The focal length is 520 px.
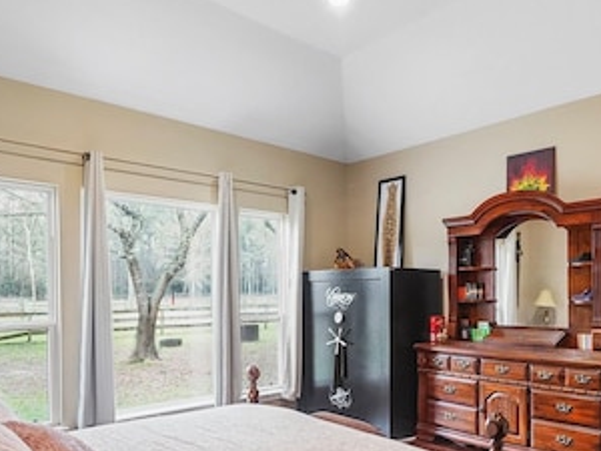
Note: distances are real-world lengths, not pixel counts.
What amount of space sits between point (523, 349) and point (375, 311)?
51.3 inches

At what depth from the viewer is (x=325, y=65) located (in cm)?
477

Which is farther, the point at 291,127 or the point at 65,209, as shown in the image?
the point at 291,127

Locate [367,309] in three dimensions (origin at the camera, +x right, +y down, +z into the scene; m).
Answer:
(0.62, 0.78, 4.49)

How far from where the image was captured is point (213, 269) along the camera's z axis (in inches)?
182

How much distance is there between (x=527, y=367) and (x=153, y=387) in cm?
306

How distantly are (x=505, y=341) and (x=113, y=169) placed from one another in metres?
3.40

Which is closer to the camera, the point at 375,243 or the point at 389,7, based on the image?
the point at 389,7

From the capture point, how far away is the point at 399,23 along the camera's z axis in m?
4.10

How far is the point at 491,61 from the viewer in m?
4.01

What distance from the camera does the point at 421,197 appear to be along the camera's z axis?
197 inches

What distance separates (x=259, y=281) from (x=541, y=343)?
105 inches

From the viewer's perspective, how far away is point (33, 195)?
13.3 ft

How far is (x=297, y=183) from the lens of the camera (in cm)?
536

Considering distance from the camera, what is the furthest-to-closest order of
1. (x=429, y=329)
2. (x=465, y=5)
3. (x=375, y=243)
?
(x=375, y=243) > (x=429, y=329) > (x=465, y=5)

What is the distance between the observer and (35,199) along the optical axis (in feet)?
13.3

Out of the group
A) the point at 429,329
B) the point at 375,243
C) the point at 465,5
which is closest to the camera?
the point at 465,5

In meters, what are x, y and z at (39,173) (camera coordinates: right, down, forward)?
(-1.78, -0.30, 4.01)

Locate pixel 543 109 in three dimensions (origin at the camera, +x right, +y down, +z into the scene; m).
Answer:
(1.97, -0.90, 4.10)

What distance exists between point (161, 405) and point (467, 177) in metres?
3.34

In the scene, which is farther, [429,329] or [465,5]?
[429,329]

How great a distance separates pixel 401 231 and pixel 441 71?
1.54 metres

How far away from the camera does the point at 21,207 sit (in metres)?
4.01
